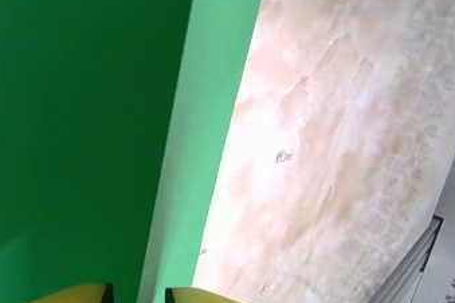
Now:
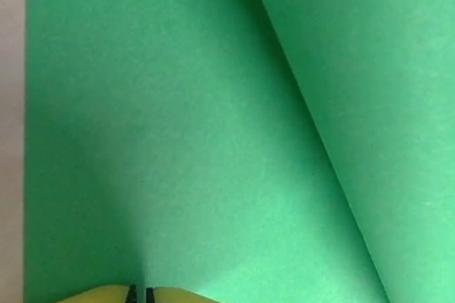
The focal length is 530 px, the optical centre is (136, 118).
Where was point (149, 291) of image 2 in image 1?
on the gripper
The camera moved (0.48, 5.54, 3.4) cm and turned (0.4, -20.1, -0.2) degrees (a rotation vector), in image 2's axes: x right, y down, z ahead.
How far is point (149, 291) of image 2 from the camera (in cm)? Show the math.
In image 1: it moves with the camera, so can't triangulate
Depth ≈ 8.7 cm
